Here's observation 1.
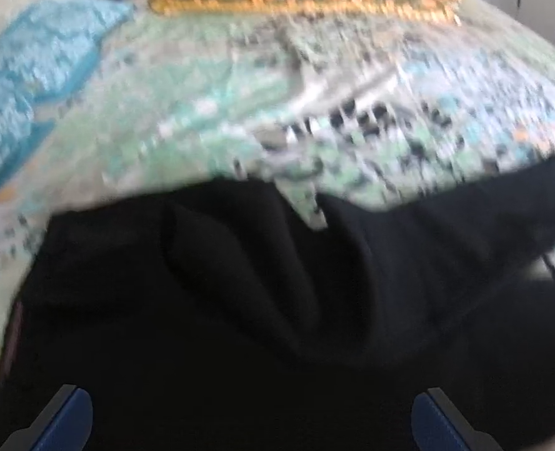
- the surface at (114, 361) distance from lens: 0.315 m
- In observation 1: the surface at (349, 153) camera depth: 0.549 m
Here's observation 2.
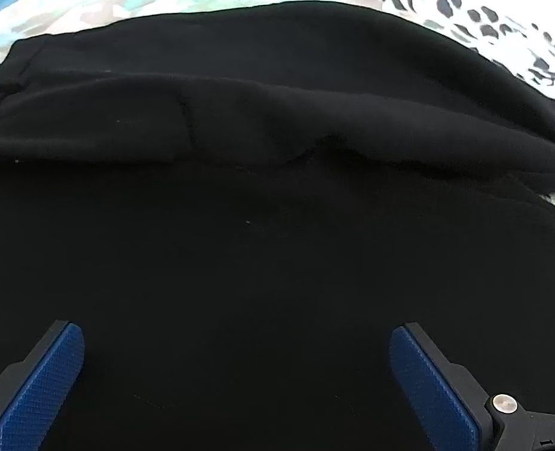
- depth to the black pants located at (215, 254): 0.132 m
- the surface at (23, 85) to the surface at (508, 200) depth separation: 0.032 m
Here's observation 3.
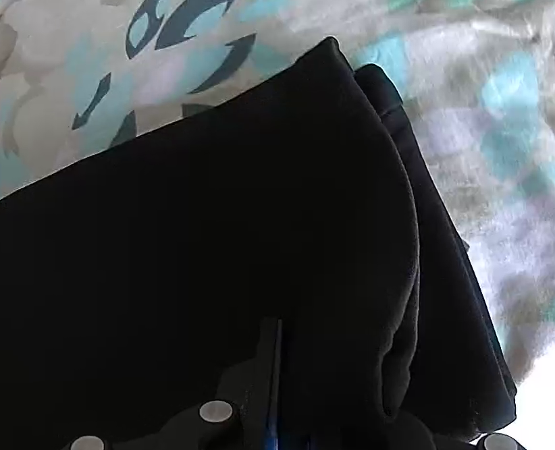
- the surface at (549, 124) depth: 0.127 m
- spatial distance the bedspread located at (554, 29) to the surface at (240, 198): 0.147 m
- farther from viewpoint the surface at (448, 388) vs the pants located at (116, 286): the pants located at (116, 286)
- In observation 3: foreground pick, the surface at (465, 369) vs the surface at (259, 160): the surface at (465, 369)
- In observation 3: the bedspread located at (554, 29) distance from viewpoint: 0.131 m
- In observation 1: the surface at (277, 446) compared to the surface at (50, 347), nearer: the surface at (277, 446)
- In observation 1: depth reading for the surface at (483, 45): 0.863 m
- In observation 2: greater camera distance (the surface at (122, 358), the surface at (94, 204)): the surface at (94, 204)
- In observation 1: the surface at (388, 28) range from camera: 0.924 m
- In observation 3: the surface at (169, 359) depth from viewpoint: 0.131 m
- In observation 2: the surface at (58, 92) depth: 0.158 m
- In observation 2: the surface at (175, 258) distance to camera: 0.130 m
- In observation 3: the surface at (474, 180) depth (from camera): 0.133 m
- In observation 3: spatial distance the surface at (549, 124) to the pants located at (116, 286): 0.172 m
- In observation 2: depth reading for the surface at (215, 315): 0.119 m
